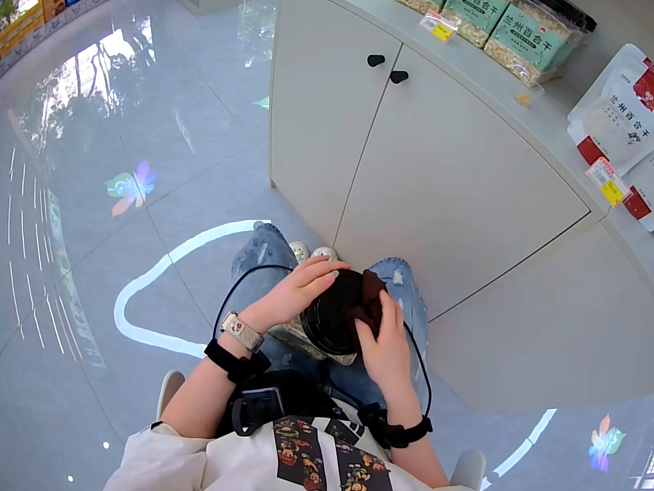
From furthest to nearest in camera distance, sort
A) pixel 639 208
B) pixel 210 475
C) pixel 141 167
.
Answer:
pixel 141 167 → pixel 639 208 → pixel 210 475

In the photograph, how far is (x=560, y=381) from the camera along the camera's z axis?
0.56 meters

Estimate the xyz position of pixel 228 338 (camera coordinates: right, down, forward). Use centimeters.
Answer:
(-12.3, 10.8, 35.3)

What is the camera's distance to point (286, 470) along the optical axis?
213 millimetres

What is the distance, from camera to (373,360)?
36.9cm

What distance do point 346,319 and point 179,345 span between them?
0.91 meters

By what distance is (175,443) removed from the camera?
0.25m

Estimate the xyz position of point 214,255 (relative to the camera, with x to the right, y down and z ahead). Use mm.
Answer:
(-424, 32, 1115)

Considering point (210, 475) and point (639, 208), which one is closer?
point (210, 475)

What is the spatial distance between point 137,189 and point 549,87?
1421mm

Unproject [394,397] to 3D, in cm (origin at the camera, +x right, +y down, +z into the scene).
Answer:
(7.8, 18.9, 35.1)

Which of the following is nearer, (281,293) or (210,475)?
(210,475)

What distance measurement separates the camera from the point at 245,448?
259 mm

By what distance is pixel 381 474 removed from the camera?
9.62 inches

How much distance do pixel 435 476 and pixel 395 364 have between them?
0.18m

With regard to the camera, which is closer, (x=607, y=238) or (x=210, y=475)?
(x=210, y=475)

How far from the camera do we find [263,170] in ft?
4.32

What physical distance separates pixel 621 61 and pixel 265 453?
0.68m

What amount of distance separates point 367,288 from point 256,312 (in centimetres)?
15.3

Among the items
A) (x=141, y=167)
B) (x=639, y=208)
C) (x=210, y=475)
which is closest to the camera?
(x=210, y=475)

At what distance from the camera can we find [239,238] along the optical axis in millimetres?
1125

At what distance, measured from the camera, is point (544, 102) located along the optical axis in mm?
410

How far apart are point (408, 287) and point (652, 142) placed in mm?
538
